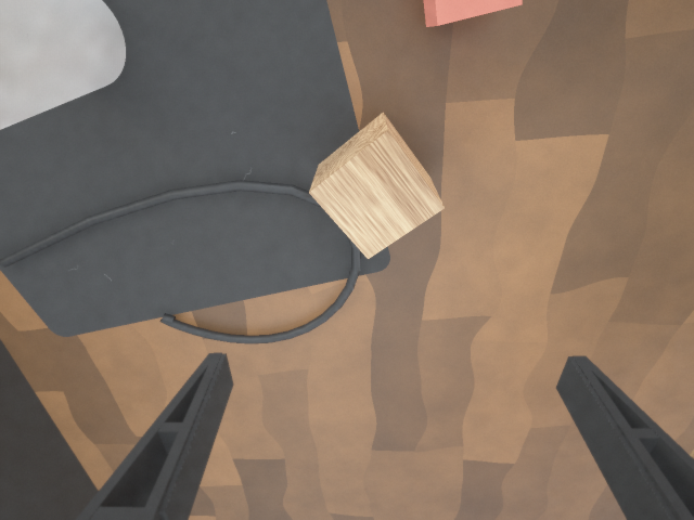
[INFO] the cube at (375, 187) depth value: 195 mm
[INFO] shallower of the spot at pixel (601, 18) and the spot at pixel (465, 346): the spot at pixel (601, 18)
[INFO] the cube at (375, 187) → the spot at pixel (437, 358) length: 179 mm
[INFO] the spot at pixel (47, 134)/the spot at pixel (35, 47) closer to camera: the spot at pixel (35, 47)
